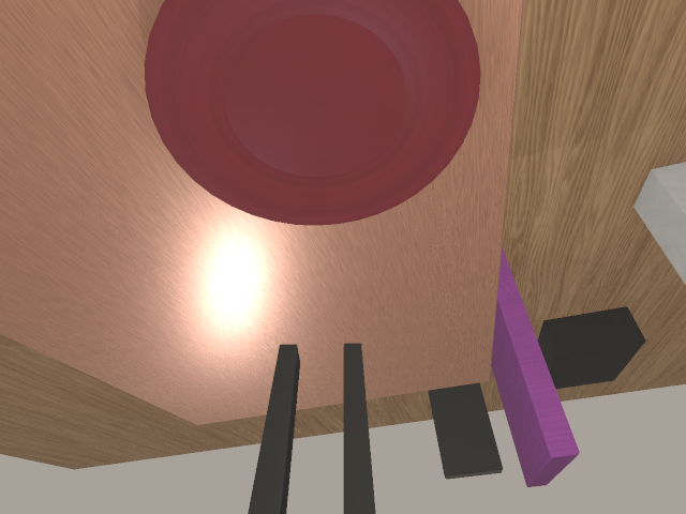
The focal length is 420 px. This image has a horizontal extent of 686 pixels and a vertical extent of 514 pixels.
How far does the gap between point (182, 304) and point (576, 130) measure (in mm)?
1467

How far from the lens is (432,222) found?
1.592ft

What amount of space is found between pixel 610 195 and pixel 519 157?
1.726 feet

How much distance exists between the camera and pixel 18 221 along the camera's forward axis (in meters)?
0.437

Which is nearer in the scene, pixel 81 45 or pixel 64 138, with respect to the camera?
pixel 81 45

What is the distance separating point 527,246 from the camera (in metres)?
2.022

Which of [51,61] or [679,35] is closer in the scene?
[51,61]

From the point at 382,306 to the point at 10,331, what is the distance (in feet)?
1.824

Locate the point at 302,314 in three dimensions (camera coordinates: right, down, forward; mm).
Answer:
(-62, 88, 639)

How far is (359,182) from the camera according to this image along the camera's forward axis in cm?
41.5

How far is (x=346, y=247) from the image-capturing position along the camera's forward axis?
0.513 meters

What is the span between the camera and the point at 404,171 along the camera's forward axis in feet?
1.319

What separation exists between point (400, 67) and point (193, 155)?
190 mm

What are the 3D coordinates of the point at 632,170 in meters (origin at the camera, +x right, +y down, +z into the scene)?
(1.152, -0.343, 1.655)

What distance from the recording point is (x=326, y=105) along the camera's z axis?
348mm

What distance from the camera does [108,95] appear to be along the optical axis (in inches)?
13.08
